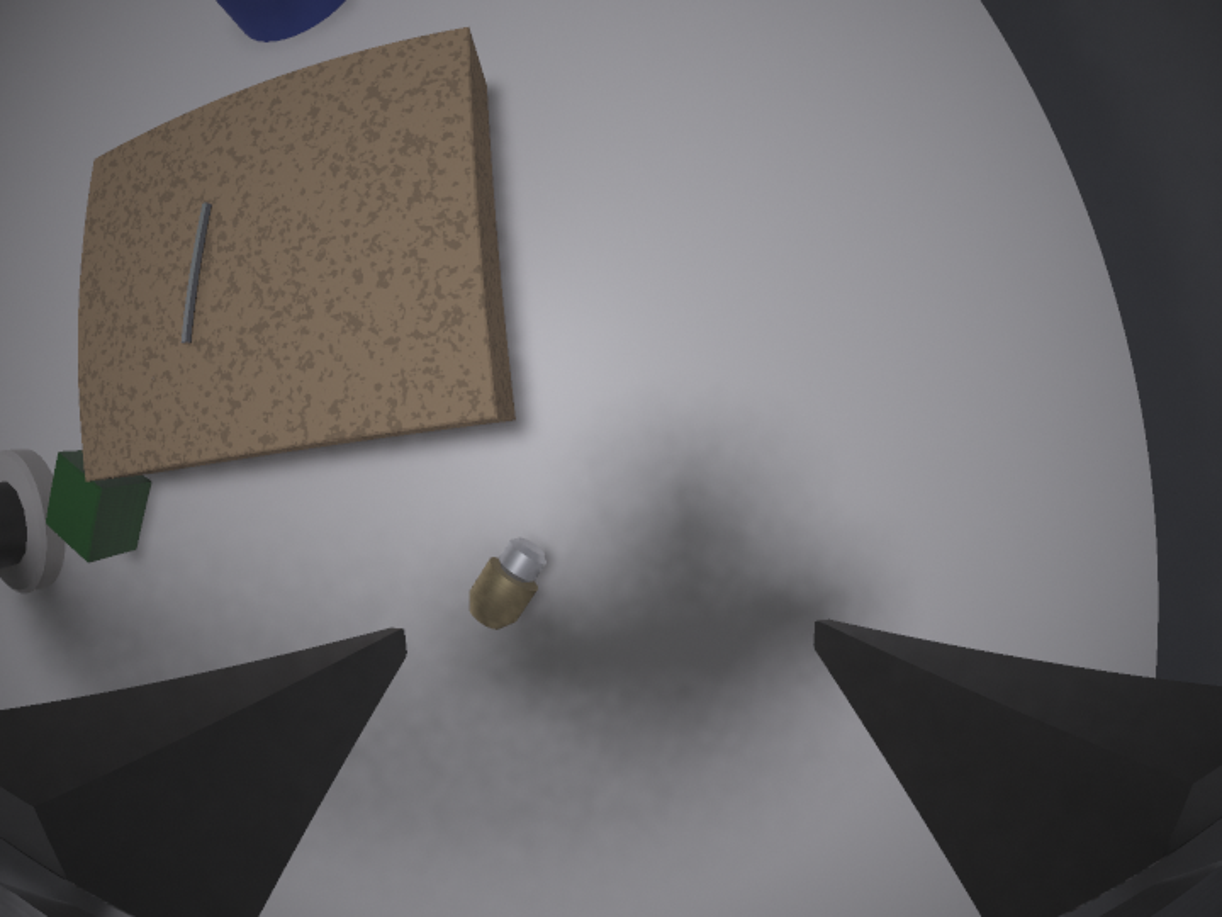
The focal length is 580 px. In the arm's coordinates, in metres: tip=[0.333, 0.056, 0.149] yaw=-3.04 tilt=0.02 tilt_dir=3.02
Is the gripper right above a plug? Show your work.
Plug: pixel (506, 585)
Where the gripper would land: (602, 544)
Offset right in the image ≈ -0.038 m
Offset up in the image ≈ -0.011 m
Image right, in the arm's axes = (cos(yaw), sin(yaw)) = (cos(-3.04), sin(-3.04)) = (-0.995, -0.101)
Image up, in the arm's axes = (-sin(yaw), cos(yaw)) = (0.101, -0.995)
Move = offset right × image right + offset up × image up = -0.038 × (-0.995, -0.101) + (-0.011) × (0.101, -0.995) = (0.037, 0.015) m
Goal = tip + move = (0.333, 0.056) + (0.037, 0.015) = (0.370, 0.071) m
Length of the move = √(0.037² + 0.015²) = 0.040 m
Lined up (within 0.02 m)? 0.040 ≥ 0.02, so no
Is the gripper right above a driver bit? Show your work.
Driver bit: pixel (196, 274)
Where the gripper would land: (602, 544)
Offset right in the image ≈ -0.163 m
Offset up in the image ≈ 0.116 m
Image right, in the arm's axes = (cos(yaw), sin(yaw)) = (cos(-3.04), sin(-3.04)) = (-0.995, -0.101)
Image up, in the arm's axes = (-sin(yaw), cos(yaw)) = (0.101, -0.995)
Move = offset right × image right + offset up × image up = -0.163 × (-0.995, -0.101) + 0.116 × (0.101, -0.995) = (0.174, -0.099) m
Goal = tip + move = (0.333, 0.056) + (0.174, -0.099) = (0.507, -0.043) m
Length of the move = √(0.174² + (-0.099)²) = 0.200 m
Lined up (within 0.02 m)? 0.200 ≥ 0.02, so no
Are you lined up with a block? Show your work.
Block: pixel (95, 510)
Where the gripper would land: (602, 544)
Offset right in the image ≈ -0.241 m
Offset up in the image ≈ 0.019 m
Image right, in the arm's axes = (cos(yaw), sin(yaw)) = (cos(-3.04), sin(-3.04)) = (-0.995, -0.101)
Image up, in the arm's axes = (-sin(yaw), cos(yaw)) = (0.101, -0.995)
Move = offset right × image right + offset up × image up = -0.241 × (-0.995, -0.101) + 0.019 × (0.101, -0.995) = (0.242, 0.005) m
Goal = tip + move = (0.333, 0.056) + (0.242, 0.005) = (0.575, 0.061) m
Length of the move = √(0.242² + 0.005²) = 0.242 m
Lined up (within 0.02 m)? 0.242 ≥ 0.02, so no
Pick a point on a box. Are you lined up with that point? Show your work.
Box: pixel (297, 267)
Where the gripper would land: (602, 544)
Offset right in the image ≈ -0.114 m
Offset up in the image ≈ 0.113 m
Image right, in the arm's axes = (cos(yaw), sin(yaw)) = (cos(-3.04), sin(-3.04)) = (-0.995, -0.101)
Image up, in the arm's axes = (-sin(yaw), cos(yaw)) = (0.101, -0.995)
Move = offset right × image right + offset up × image up = -0.114 × (-0.995, -0.101) + 0.113 × (0.101, -0.995) = (0.125, -0.101) m
Goal = tip + move = (0.333, 0.056) + (0.125, -0.101) = (0.458, -0.045) m
Length of the move = √(0.125² + (-0.101)²) = 0.161 m
Lined up (within 0.02 m)? 0.161 ≥ 0.02, so no
